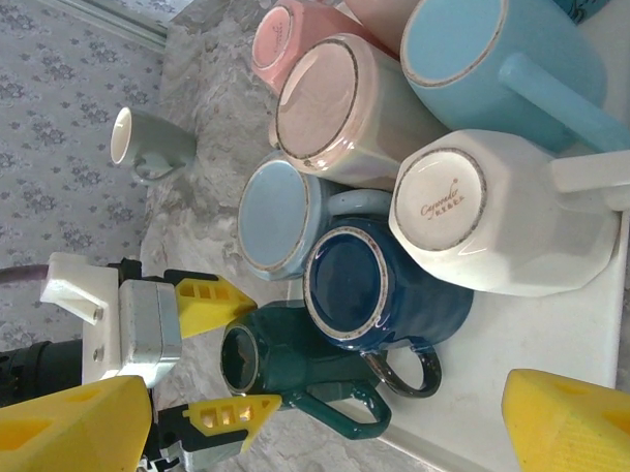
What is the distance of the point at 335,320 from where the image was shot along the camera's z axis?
9.92 inches

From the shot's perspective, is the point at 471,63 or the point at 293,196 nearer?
the point at 471,63

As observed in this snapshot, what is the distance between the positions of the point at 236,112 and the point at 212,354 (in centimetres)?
32.3

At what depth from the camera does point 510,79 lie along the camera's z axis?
7.10 inches

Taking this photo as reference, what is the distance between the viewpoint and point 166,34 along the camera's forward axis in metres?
0.798

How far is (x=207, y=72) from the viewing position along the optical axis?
62.8cm

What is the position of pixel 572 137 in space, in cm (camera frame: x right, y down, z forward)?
(15.2, -5.8, 23.4)

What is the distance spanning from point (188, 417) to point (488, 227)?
18.5cm

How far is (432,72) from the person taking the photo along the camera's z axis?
19.7 cm

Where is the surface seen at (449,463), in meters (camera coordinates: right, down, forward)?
(0.092, 0.156, 0.271)

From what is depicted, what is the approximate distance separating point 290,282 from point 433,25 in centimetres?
27.6

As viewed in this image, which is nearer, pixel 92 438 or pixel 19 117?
pixel 92 438

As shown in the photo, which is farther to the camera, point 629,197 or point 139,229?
point 139,229

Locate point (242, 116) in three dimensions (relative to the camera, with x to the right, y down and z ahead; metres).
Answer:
(-0.095, -0.158, 0.533)

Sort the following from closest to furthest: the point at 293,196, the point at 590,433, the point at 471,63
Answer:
the point at 590,433 → the point at 471,63 → the point at 293,196

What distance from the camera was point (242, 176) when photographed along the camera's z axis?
51.7 centimetres

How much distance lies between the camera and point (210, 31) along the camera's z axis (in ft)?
2.083

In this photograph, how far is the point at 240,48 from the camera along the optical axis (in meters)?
0.559

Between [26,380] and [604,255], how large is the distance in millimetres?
318

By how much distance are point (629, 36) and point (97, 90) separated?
792mm

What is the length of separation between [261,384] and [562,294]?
0.192m

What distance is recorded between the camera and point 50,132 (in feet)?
2.279

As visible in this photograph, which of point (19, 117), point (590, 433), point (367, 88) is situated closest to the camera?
point (590, 433)
